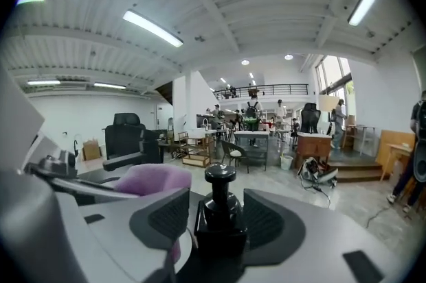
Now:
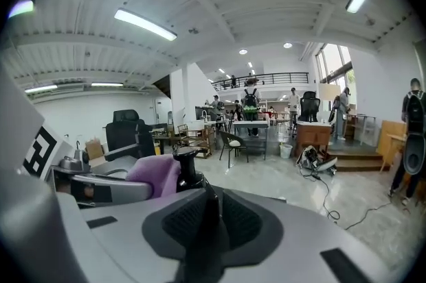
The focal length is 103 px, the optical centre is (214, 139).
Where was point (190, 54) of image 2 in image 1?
[194, 62]
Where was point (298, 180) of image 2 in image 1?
[299, 192]
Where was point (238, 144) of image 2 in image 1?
[239, 154]
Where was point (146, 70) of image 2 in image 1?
[149, 75]
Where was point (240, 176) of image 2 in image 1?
[241, 187]
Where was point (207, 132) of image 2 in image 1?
[207, 141]
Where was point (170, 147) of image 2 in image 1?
[169, 154]
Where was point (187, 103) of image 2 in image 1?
[188, 111]
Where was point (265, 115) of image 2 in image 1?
[265, 126]
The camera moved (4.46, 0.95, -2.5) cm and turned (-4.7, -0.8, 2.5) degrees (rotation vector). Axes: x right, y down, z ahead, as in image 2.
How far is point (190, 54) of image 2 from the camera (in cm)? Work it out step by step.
Match in image 1: (194, 62)
Lens distortion: too large to triangulate
Depth by eye ≈ 255.6 cm
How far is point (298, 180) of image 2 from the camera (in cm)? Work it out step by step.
Match in image 1: (299, 192)
Lens distortion: too large to triangulate
Depth by eye ≈ 122.0 cm
